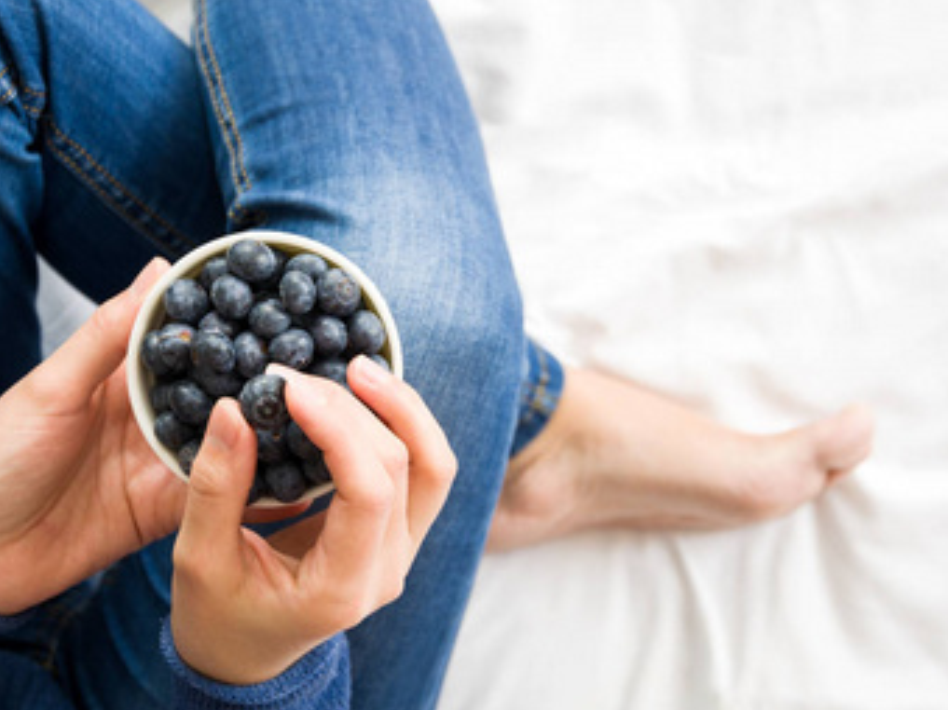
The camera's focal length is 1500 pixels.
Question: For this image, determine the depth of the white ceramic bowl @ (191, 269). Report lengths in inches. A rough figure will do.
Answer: about 22 in

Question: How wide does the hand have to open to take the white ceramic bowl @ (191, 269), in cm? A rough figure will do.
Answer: about 10 cm

